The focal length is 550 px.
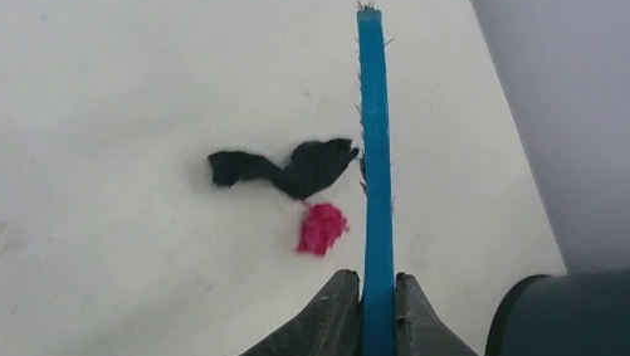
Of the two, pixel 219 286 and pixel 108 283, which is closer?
pixel 108 283

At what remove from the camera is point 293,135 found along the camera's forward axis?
426 mm

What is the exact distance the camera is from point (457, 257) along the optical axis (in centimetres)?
49.8

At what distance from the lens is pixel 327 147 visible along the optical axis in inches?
16.98

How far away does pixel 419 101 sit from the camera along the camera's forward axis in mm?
520

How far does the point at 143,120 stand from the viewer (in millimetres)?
363

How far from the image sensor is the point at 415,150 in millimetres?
500

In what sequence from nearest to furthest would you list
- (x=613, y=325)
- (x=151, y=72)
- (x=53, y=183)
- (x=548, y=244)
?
(x=53, y=183)
(x=151, y=72)
(x=613, y=325)
(x=548, y=244)

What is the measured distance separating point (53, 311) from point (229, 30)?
223mm

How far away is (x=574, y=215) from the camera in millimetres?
642

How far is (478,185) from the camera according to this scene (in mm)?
543

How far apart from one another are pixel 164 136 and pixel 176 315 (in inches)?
4.46

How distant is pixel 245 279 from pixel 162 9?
18.9cm

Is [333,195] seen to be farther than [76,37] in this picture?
Yes

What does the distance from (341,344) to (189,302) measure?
266 mm

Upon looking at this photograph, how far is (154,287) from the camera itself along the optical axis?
339 millimetres

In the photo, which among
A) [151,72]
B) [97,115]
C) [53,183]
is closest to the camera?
[53,183]

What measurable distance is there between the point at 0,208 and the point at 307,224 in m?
0.18

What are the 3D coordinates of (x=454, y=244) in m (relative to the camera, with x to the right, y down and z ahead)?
(0.132, 0.063, 0.499)

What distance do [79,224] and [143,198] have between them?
0.04 meters

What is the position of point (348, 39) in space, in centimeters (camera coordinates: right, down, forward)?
(3.1, -12.0, 48.6)

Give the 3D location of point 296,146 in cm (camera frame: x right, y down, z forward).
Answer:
(-1.3, -2.3, 42.4)
